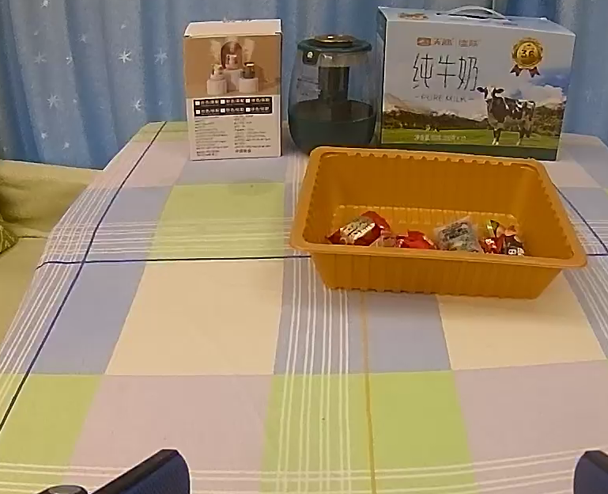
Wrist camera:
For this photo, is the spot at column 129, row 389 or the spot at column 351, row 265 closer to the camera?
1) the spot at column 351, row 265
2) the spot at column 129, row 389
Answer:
2
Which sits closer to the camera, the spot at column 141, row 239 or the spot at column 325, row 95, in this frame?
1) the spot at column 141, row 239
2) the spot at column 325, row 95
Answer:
1
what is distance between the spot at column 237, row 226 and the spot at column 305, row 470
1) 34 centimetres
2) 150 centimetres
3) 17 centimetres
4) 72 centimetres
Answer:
1
